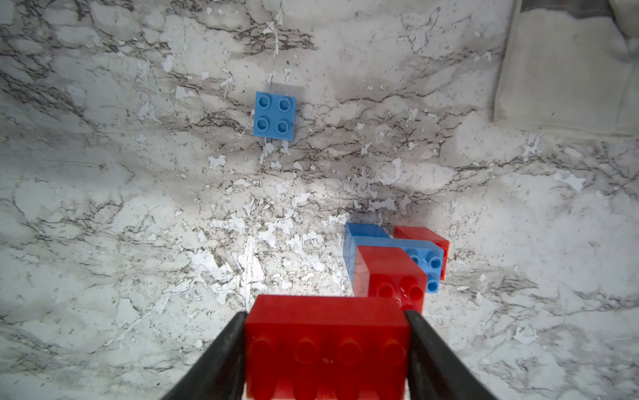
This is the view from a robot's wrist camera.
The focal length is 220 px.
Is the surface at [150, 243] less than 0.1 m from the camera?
no
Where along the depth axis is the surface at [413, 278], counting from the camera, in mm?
It's 122 mm away.
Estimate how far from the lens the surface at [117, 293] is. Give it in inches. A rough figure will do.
Roughly 9 in.
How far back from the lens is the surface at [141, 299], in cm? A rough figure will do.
Estimated at 22 cm.
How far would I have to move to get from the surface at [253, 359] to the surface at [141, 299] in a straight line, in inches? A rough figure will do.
Just about 8 in.
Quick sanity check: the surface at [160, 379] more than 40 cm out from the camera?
no
